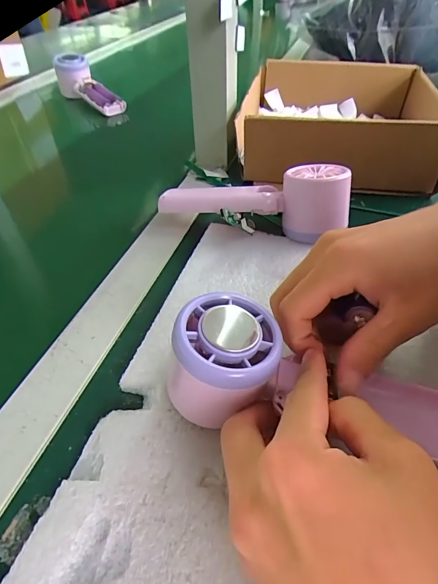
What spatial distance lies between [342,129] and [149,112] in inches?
30.29

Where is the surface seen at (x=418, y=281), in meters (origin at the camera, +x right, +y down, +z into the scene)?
(0.099, -0.005, 0.180)

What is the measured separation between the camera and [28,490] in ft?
0.634

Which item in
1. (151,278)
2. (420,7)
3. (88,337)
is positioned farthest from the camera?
(420,7)

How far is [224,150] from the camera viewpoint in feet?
1.390

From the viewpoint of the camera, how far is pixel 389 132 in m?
0.345

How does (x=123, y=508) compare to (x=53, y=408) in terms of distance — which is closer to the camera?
(x=123, y=508)

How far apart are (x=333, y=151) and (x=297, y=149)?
0.116ft

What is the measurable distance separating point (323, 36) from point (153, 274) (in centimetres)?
64.0

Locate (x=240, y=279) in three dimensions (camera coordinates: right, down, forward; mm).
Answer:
(17, -9, 287)

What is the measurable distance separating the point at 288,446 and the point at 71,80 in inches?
27.12

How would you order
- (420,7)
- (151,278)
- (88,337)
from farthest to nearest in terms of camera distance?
(420,7) → (151,278) → (88,337)

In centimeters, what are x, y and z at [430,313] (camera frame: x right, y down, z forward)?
(10.7, 1.1, 18.5)

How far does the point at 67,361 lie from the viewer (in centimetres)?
24.9

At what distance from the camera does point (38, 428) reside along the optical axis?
21.6cm

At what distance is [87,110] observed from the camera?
0.630 metres

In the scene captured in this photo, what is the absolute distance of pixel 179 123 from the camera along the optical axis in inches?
39.51

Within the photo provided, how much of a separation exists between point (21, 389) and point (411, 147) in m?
0.391

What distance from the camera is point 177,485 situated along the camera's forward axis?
0.185m

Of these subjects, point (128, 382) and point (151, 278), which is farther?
point (151, 278)

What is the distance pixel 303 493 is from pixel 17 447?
0.171m

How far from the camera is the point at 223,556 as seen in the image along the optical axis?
0.164 metres

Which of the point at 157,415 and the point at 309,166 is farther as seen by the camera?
the point at 309,166
